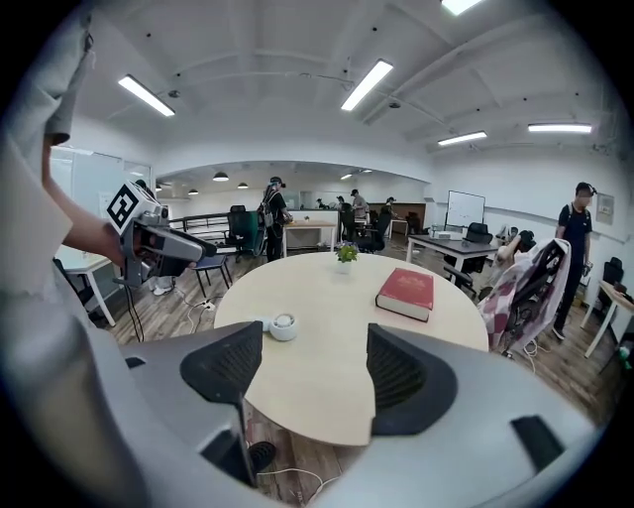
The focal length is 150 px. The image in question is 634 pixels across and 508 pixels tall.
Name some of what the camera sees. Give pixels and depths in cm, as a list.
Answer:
- fan (281,325): 33.9 cm

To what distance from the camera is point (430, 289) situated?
46.7 centimetres

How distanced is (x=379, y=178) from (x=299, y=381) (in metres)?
6.788

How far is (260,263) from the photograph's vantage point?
115.82 inches

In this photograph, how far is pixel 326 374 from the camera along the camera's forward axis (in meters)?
0.255

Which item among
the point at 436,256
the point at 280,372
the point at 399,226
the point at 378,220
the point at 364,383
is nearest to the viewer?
the point at 364,383

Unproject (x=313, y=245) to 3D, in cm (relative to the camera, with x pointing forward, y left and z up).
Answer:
(378.0, 12.1, 13.8)

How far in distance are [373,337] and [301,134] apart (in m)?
4.073

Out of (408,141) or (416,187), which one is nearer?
(408,141)

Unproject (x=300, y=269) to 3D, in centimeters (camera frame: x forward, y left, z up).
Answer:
(77.6, 9.2, -9.6)

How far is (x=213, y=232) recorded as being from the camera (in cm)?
331.1

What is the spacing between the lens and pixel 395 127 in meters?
3.364

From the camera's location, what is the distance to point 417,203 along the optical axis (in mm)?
5039

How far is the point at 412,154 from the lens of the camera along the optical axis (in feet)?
12.869

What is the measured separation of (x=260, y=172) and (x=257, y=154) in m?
1.907

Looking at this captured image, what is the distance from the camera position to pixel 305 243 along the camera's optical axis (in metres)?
3.706

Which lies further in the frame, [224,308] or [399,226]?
[399,226]

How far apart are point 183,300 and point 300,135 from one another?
393.0 centimetres
